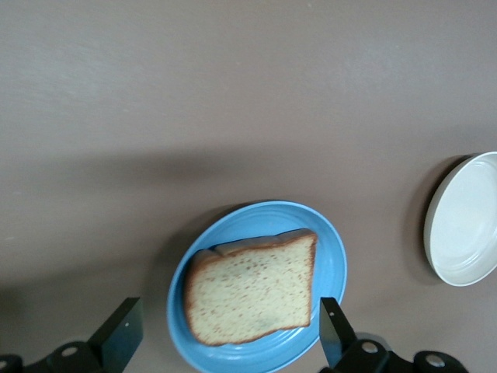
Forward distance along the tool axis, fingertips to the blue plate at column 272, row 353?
166 mm ahead.
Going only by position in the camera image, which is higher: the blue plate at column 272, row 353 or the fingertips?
The fingertips are higher in the camera image.
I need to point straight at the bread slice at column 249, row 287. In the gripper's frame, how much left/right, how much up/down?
The gripper should go 9 mm to the right and 47 mm down.
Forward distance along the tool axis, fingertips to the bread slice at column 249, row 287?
133 mm ahead.
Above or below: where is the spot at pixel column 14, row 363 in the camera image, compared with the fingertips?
In the camera image, the spot at pixel column 14, row 363 is below the fingertips.
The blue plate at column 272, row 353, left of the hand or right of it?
Right, judging by the image.
